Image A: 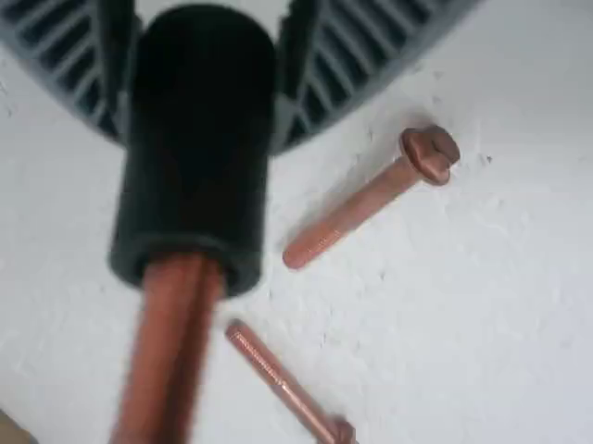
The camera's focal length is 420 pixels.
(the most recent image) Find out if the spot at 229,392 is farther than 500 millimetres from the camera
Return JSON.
{"answer": false}
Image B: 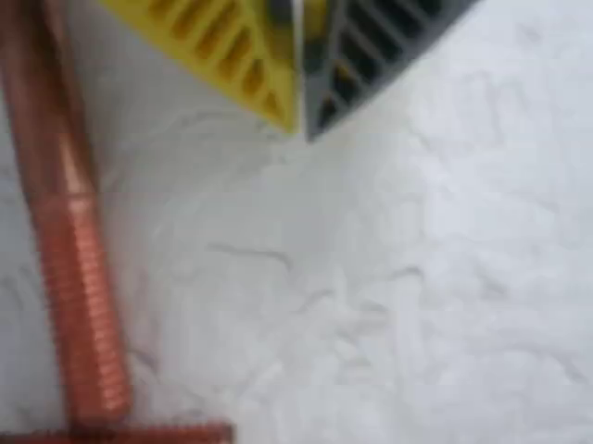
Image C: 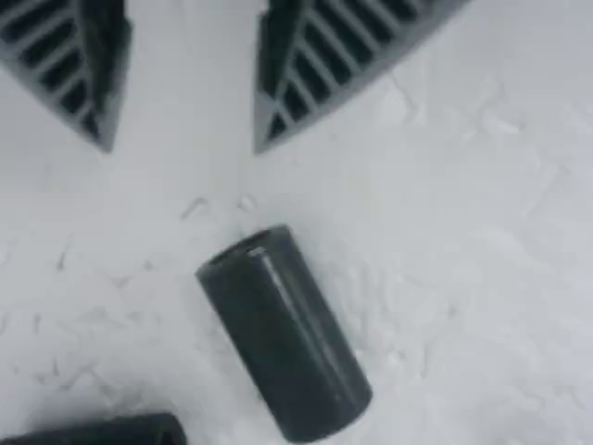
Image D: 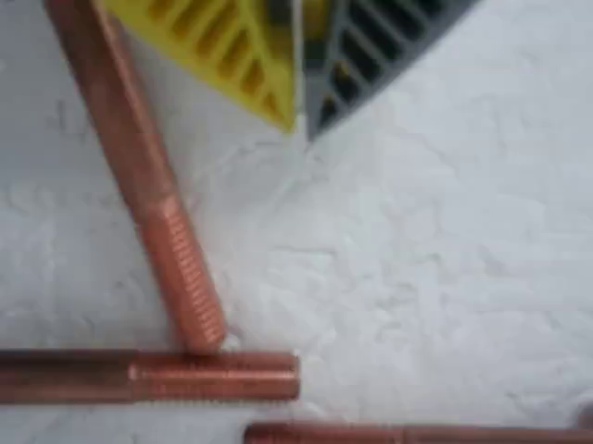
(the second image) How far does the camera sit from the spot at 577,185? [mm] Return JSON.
{"answer_mm": 132}
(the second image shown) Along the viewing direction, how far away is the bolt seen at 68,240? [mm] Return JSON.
{"answer_mm": 129}
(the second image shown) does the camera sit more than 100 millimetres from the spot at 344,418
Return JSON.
{"answer": true}
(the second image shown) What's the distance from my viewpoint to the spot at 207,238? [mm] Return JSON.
{"answer_mm": 137}
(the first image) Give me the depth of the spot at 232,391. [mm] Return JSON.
{"answer_mm": 228}
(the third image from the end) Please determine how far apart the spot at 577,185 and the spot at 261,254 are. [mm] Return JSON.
{"answer_mm": 101}
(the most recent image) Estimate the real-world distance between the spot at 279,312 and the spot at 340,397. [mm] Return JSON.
{"answer_mm": 33}
